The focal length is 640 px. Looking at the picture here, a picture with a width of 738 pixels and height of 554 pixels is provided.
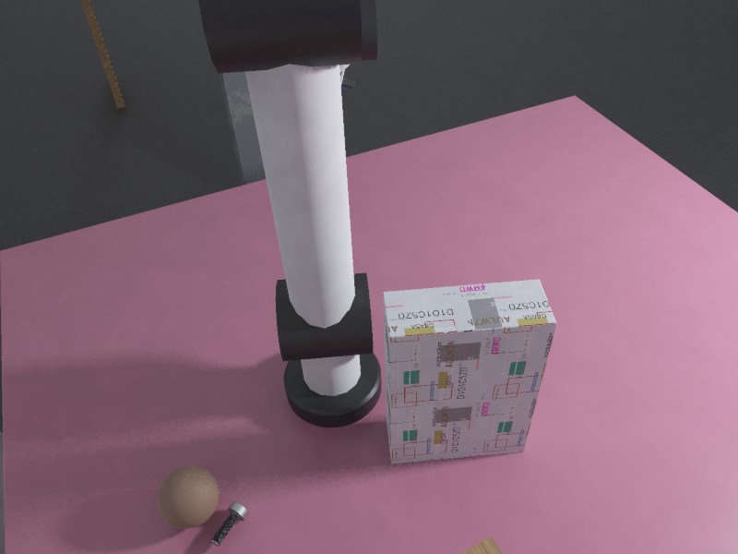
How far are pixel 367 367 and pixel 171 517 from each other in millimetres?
294

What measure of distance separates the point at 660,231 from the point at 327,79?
0.775 metres

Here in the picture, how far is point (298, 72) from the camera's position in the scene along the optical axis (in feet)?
1.524

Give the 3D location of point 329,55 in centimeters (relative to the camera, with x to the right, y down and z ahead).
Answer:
(-2.8, -15.7, 45.0)

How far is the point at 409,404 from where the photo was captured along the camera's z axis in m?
0.685

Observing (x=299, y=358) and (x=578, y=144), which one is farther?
(x=578, y=144)

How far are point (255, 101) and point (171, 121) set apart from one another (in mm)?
2210

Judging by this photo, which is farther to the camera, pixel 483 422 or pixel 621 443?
pixel 621 443

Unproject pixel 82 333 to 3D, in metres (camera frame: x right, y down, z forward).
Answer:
(-0.423, 0.084, 0.938)

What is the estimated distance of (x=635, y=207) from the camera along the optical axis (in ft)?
3.625

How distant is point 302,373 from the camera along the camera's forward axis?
2.717 ft

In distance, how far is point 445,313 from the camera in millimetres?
624

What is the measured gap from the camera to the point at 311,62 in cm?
45.8

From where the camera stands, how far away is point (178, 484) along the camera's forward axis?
0.688 metres

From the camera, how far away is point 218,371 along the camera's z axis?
879mm

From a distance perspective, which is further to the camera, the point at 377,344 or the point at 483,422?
the point at 377,344

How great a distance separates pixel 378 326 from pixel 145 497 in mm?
380
